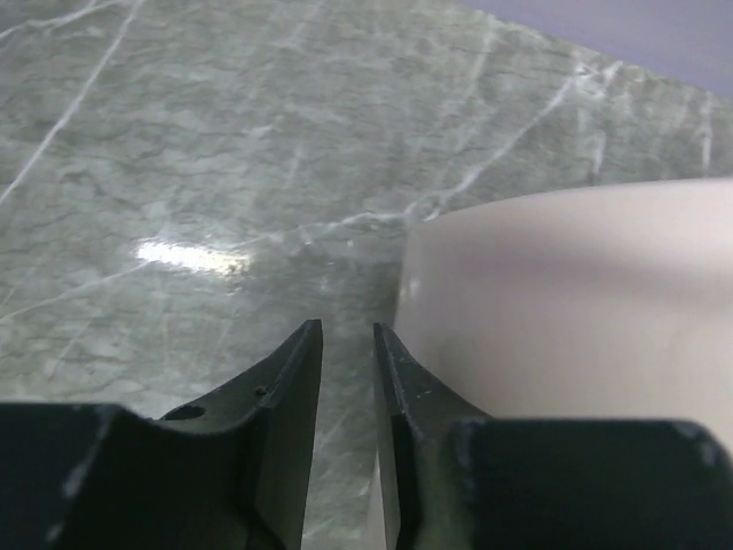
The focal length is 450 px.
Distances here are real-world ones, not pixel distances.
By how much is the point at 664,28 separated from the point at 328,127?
23.9cm

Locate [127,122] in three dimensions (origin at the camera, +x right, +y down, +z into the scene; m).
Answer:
(-0.139, -0.091, 0.261)

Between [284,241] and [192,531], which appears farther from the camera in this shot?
[284,241]

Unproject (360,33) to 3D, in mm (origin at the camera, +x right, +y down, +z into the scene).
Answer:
(-3, -159, 291)

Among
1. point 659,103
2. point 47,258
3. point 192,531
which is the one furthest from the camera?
point 659,103

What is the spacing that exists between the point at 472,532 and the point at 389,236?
270 mm

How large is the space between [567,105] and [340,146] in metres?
0.172

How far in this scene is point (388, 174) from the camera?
0.296 meters

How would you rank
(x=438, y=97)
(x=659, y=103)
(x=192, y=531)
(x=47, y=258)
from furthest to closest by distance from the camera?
(x=659, y=103) → (x=438, y=97) → (x=47, y=258) → (x=192, y=531)

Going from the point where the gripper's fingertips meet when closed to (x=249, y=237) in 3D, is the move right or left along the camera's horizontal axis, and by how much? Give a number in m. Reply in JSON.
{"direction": "left", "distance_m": 0.065}

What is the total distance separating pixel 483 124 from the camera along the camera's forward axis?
1.018 feet

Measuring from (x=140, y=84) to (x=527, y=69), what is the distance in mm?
257

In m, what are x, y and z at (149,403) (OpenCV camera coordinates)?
(-0.128, 0.075, 0.265)

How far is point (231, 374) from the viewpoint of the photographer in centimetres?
27.5

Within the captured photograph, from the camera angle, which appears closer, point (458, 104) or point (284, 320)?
point (284, 320)

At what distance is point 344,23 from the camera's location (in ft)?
0.947

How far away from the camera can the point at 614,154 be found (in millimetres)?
334

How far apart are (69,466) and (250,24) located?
0.302m

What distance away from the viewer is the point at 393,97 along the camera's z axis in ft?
0.971

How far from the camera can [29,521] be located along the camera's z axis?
0.096 feet

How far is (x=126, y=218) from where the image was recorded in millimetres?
261

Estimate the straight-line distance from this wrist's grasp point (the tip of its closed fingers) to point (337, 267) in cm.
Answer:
14.2

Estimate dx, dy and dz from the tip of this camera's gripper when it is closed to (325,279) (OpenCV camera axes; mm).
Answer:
(-19, -17, 138)

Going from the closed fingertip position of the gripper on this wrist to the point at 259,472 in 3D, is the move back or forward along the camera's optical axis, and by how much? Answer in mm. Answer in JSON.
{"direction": "back", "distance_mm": 94}

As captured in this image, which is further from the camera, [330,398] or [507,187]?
[507,187]

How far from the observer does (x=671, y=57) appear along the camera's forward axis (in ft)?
1.073

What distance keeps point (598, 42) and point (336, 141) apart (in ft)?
0.691
